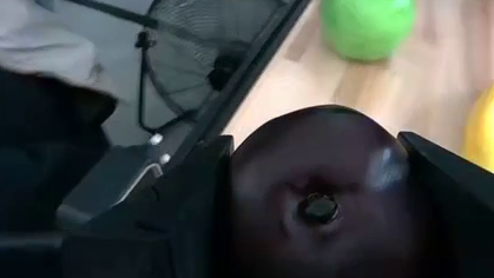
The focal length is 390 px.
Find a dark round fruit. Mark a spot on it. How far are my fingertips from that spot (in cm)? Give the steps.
Where the fingertips would meet: pixel (324, 155), depth ≈ 10.9 cm
Dark round fruit: pixel (331, 233), depth ≈ 7.3 cm
Ahead = object depth − fingertip depth = 7.3 − 10.9 = -3.6 cm
Right of the fingertips ≈ -0.2 cm
Down from the fingertips ≈ 0.9 cm
Distance = √(ahead² + right² + down²) = √((-3.6)² + (-0.2)² + 0.9²) = 3.7 cm
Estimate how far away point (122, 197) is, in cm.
17.9
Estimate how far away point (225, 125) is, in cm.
28.3
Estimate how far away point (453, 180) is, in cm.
7.6
